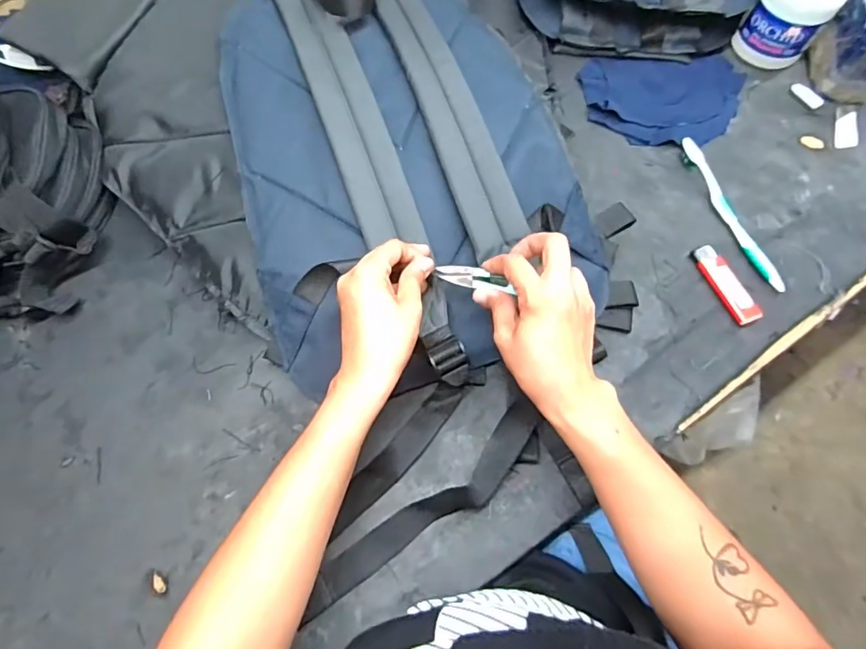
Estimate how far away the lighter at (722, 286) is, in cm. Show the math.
Edge pixels: (699, 247), (753, 322)
Real size parallel to the image plane ~ 8.8 cm
Apparent size = sqrt((753 - 699)**2 + (322 - 247)**2) = 92 px
Focal length ~ 500 px
Depth = focal length * real size / apparent size = 500 * 8.8 / 92 = 47.8 cm
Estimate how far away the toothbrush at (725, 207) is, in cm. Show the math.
Edge pixels: (682, 139), (779, 293)
Real size parallel to the image plane ~ 18.6 cm
Apparent size = sqrt((779 - 682)**2 + (293 - 139)**2) = 182 px
Depth = focal length * real size / apparent size = 500 * 18.6 / 182 = 51.1 cm
